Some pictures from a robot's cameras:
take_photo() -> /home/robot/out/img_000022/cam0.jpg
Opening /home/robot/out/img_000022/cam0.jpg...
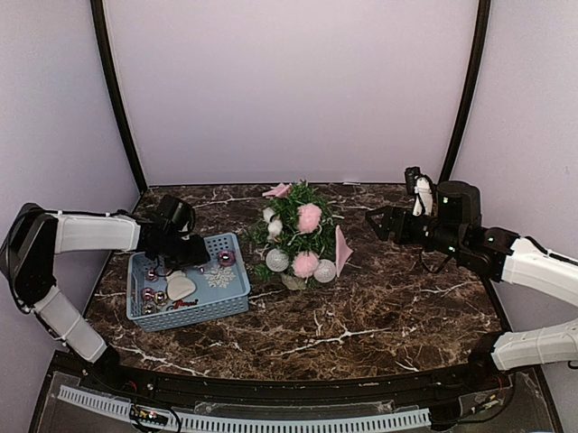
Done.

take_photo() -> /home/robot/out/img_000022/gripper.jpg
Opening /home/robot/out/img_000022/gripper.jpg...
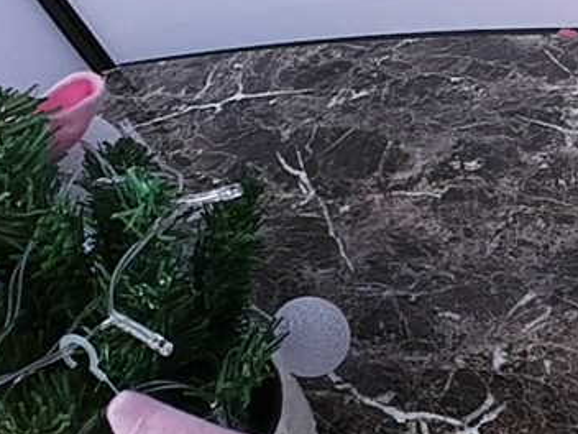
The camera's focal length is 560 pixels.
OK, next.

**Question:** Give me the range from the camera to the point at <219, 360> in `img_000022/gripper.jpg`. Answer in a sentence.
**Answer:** The camera is separated from the point at <219, 360> in `img_000022/gripper.jpg` by 0.241 meters.

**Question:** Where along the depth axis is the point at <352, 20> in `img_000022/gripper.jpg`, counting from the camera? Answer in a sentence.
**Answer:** The camera is separated from the point at <352, 20> in `img_000022/gripper.jpg` by 0.626 meters.

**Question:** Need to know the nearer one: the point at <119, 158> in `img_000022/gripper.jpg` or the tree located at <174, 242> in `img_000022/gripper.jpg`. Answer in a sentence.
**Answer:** For the point at <119, 158> in `img_000022/gripper.jpg` versus the tree located at <174, 242> in `img_000022/gripper.jpg`, closer to the camera is the tree located at <174, 242> in `img_000022/gripper.jpg`.

